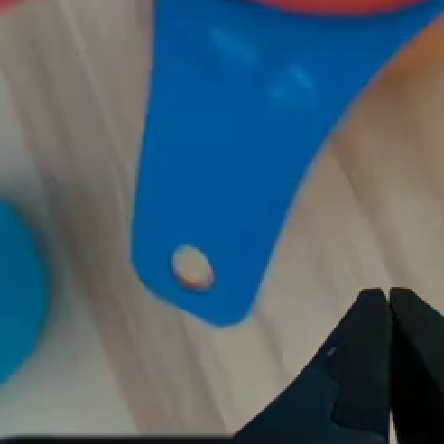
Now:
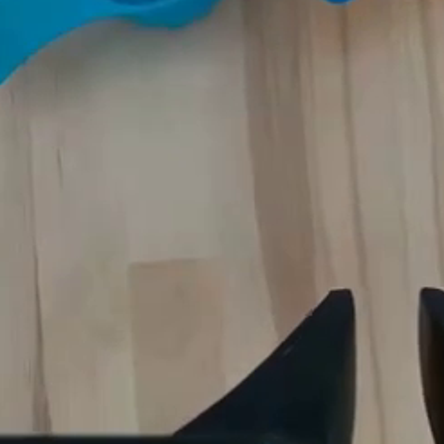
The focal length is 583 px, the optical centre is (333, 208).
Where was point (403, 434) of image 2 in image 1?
out of view
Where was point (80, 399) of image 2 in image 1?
out of view
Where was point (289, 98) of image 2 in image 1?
hidden
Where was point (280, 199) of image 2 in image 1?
out of view
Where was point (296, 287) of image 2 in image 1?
out of view
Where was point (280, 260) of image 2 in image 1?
out of view
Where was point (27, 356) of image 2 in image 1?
out of view
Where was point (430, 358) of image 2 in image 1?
on the gripper
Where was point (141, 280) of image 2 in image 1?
out of view
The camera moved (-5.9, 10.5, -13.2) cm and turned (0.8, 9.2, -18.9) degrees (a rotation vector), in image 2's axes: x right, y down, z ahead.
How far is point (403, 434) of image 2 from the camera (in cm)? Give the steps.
Match in image 1: out of view, so can't triangulate
Estimated depth ≈ 28.0 cm
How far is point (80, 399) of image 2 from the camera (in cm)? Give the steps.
Match in image 1: out of view, so can't triangulate
Estimated depth ≈ 28.9 cm
